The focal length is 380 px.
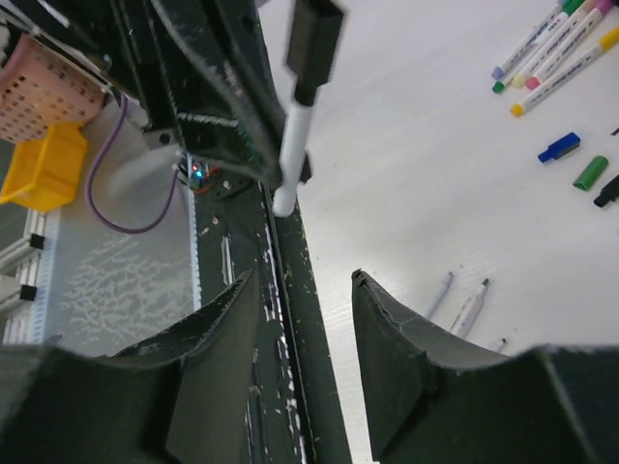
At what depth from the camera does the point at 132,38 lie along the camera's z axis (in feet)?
0.596

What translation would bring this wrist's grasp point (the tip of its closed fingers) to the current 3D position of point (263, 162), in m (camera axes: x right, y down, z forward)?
(-0.018, -0.047, 0.012)

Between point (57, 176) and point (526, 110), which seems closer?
point (526, 110)

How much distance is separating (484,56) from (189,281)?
1.486ft

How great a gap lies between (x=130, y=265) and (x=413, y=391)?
1.968ft

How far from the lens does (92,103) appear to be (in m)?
0.790

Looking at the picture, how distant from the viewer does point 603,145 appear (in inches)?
13.02

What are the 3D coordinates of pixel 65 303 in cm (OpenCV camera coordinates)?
(-41.1, 11.8, 62.9)

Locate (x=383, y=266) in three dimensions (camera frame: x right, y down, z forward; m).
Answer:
(0.076, 0.034, 0.390)

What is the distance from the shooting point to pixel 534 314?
312 mm

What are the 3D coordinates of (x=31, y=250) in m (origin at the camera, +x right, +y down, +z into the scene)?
(-0.537, 0.034, 0.722)

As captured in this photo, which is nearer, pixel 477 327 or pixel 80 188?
pixel 477 327

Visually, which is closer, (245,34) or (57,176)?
(245,34)

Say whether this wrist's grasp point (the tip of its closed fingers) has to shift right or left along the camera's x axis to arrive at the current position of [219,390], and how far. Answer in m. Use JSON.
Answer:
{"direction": "left", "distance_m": 0.017}

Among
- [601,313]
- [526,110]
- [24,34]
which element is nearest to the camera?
[601,313]

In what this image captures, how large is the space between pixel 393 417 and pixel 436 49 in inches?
18.74

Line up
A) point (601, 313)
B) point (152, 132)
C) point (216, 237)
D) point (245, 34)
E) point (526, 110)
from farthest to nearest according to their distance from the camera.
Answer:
1. point (216, 237)
2. point (526, 110)
3. point (601, 313)
4. point (152, 132)
5. point (245, 34)

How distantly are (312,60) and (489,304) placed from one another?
29.1 cm

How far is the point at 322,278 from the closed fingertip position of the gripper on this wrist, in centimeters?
27.3

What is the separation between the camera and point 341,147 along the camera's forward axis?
0.469 m

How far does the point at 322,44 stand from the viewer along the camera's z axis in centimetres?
11.2

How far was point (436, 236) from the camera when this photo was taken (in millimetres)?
374

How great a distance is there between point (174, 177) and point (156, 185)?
0.152ft

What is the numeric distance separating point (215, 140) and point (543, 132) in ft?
1.055

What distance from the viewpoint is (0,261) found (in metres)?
0.746

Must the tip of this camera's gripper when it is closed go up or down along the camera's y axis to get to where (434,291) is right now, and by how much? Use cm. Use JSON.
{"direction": "down", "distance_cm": 3.8}

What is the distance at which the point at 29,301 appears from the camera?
67.2 centimetres
